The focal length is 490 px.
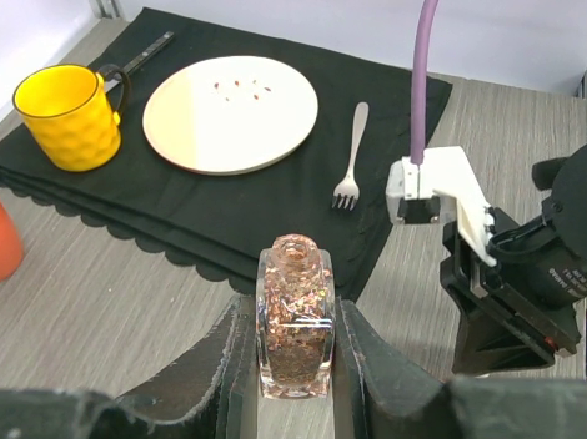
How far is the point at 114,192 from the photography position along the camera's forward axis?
537mm

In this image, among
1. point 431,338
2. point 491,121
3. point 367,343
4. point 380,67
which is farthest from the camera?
point 380,67

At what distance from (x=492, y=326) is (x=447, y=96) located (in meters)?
0.380

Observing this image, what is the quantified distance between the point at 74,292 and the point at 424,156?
0.365m

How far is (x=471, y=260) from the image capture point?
0.294 meters

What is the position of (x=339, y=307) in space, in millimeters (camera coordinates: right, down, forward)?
(12, 24, 131)

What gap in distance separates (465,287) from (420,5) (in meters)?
0.496

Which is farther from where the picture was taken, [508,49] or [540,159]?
[508,49]

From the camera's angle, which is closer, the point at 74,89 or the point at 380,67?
the point at 74,89

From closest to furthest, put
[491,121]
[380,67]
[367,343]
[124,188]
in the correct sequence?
[367,343]
[124,188]
[491,121]
[380,67]

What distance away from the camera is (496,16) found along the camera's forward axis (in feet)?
2.093

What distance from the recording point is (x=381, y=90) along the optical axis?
62.6cm

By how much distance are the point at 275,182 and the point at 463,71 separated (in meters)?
0.362

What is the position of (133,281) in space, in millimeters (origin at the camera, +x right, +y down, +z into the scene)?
(-156, 61, 479)

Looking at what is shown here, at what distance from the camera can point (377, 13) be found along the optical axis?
0.688 meters

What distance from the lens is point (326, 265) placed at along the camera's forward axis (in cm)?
12.3

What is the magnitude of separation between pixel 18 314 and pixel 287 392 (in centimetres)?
42.3

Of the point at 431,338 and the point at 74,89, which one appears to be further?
the point at 74,89

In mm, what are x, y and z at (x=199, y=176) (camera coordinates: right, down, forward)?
(-104, -47, 549)

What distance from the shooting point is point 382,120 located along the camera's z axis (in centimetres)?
59.4

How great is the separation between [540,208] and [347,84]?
279 mm

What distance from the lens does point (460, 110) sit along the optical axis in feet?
2.006

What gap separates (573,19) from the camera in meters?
0.610
